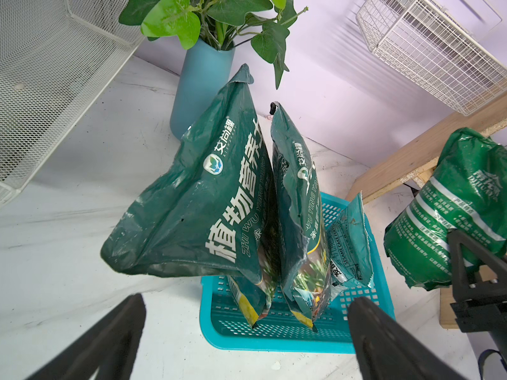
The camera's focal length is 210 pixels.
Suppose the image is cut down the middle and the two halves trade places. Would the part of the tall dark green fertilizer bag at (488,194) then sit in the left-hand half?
Yes.
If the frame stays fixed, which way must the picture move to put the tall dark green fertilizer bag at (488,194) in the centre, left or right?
Left.
